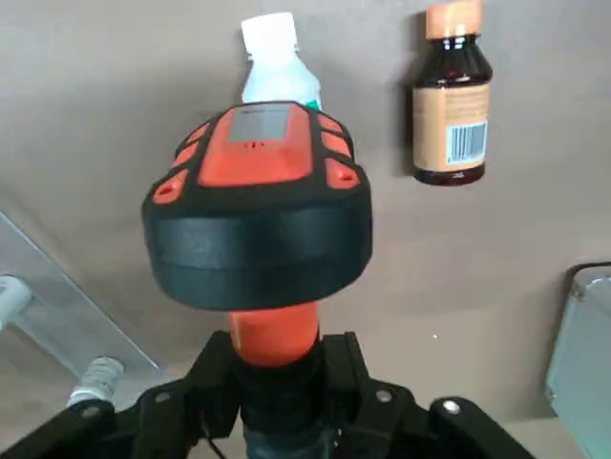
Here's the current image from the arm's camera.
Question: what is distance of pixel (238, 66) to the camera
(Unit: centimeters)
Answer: 22.9 cm

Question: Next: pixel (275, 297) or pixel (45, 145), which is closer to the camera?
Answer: pixel (275, 297)

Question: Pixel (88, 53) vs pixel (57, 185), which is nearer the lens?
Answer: pixel (88, 53)

